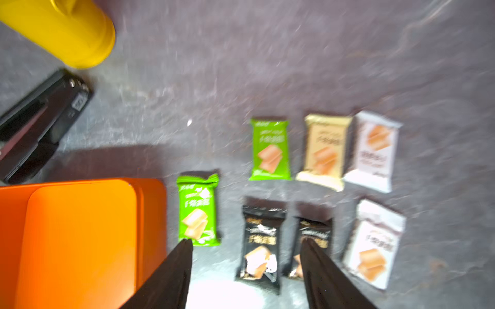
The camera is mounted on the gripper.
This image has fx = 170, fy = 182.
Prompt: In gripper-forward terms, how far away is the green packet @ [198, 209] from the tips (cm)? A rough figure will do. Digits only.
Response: 10

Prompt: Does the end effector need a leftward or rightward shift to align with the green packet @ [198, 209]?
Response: left

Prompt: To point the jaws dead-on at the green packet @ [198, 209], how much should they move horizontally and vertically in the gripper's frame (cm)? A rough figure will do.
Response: left 6; down 7

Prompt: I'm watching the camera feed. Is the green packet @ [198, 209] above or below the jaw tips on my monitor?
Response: above

